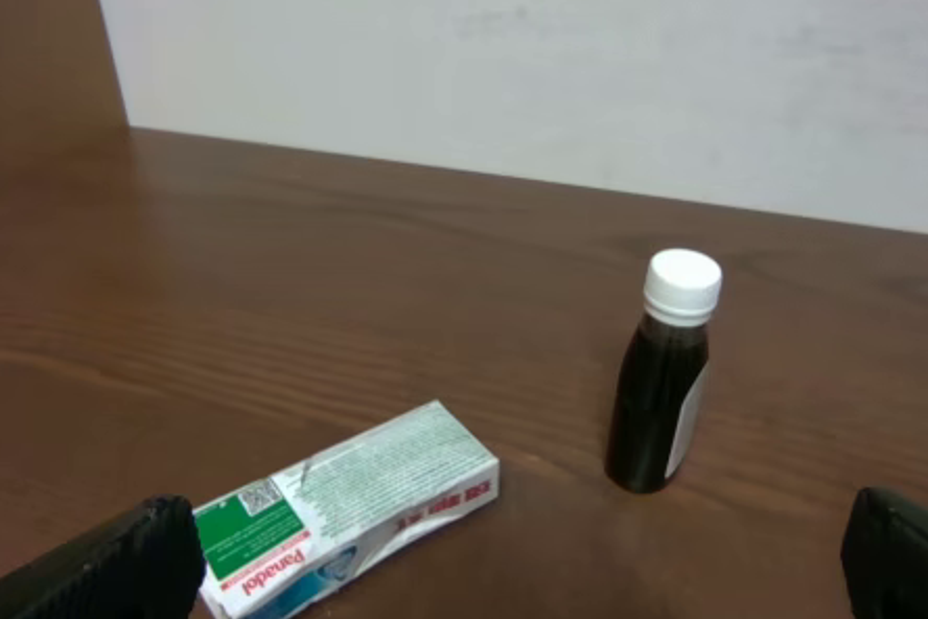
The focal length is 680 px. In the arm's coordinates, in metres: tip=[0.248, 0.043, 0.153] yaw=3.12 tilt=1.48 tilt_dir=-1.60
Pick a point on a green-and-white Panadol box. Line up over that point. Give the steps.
Green-and-white Panadol box: at (308, 525)
Going straight down, the gripper lands: below the image
Offset right in the image ≈ -0.065 m
Offset up in the image ≈ 0.108 m
Image right, in the arm's axes = (cos(yaw), sin(yaw)) = (cos(3.12), sin(3.12)) = (-1.000, 0.022)
Image up, in the arm's axes = (-sin(yaw), cos(yaw)) = (-0.022, -1.000)
Move = offset right × image right + offset up × image up = -0.065 × (-1.000, 0.022) + 0.108 × (-0.022, -1.000) = (0.063, -0.109) m
New position = tip + move = (0.248, 0.043) + (0.063, -0.109) = (0.311, -0.066) m
Distance to move = √(0.063² + (-0.109)²) = 0.126 m
Lined up before the move (within 0.02 m)? 0.126 ≥ 0.02, so no
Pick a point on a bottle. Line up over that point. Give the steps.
Bottle: at (661, 379)
Going straight down, the gripper lands: below the image
Offset right in the image ≈ 0.073 m
Offset up in the image ≈ 0.162 m
Image right, in the arm's axes = (cos(yaw), sin(yaw)) = (cos(3.12), sin(3.12)) = (-1.000, 0.022)
Image up, in the arm's axes = (-sin(yaw), cos(yaw)) = (-0.022, -1.000)
Move = offset right × image right + offset up × image up = 0.073 × (-1.000, 0.022) + 0.162 × (-0.022, -1.000) = (-0.077, -0.160) m
New position = tip + move = (0.248, 0.043) + (-0.077, -0.160) = (0.171, -0.117) m
Distance to move = √((-0.077)² + (-0.160)²) = 0.178 m
Lined up before the move (within 0.02 m)? 0.178 ≥ 0.02, so no
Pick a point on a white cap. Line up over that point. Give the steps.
White cap: at (684, 272)
Going straight down, the gripper lands: below the image
Offset right in the image ≈ 0.074 m
Offset up in the image ≈ 0.172 m
Image right, in the arm's axes = (cos(yaw), sin(yaw)) = (cos(3.12), sin(3.12)) = (-1.000, 0.022)
Image up, in the arm's axes = (-sin(yaw), cos(yaw)) = (-0.022, -1.000)
Move = offset right × image right + offset up × image up = 0.074 × (-1.000, 0.022) + 0.172 × (-0.022, -1.000) = (-0.078, -0.170) m
New position = tip + move = (0.248, 0.043) + (-0.078, -0.170) = (0.170, -0.127) m
Distance to move = √((-0.078)² + (-0.170)²) = 0.187 m
Lined up before the move (within 0.02 m)? 0.187 ≥ 0.02, so no
